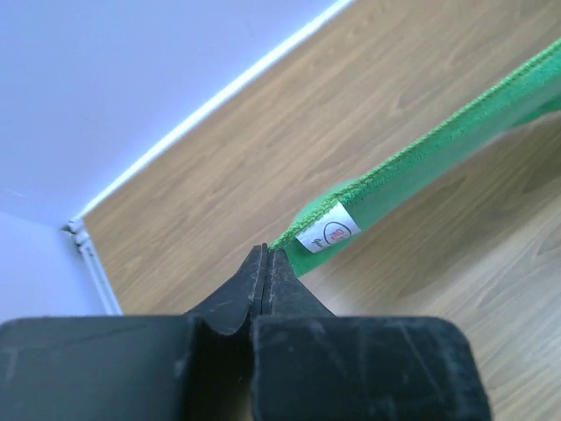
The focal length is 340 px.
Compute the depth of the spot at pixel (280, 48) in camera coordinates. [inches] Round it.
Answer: 25 in
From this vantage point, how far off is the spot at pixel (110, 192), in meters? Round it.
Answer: 0.65 m
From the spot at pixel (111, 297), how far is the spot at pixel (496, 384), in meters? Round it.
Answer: 0.57 m
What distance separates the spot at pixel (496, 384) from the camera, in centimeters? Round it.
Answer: 39 cm
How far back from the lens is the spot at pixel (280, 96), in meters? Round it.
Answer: 0.61 m
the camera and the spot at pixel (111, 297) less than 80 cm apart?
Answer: yes
